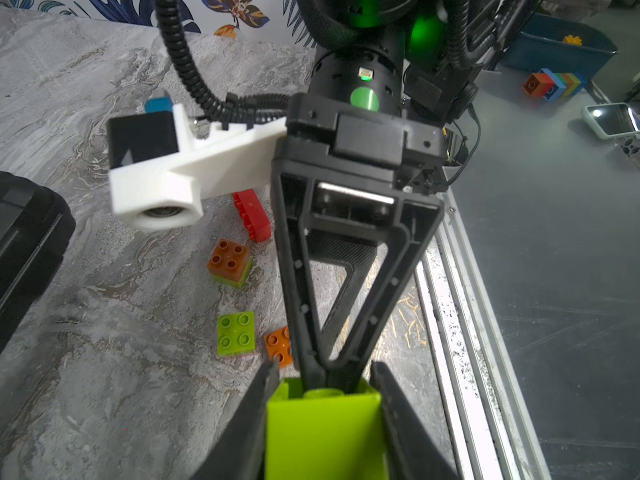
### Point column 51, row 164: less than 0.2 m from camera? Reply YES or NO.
NO

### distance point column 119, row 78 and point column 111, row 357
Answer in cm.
39.0 cm

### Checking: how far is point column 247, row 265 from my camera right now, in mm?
293 mm

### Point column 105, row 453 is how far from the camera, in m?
0.228 m

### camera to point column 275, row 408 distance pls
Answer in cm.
7.2 cm

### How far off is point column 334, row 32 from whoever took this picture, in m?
0.133 m

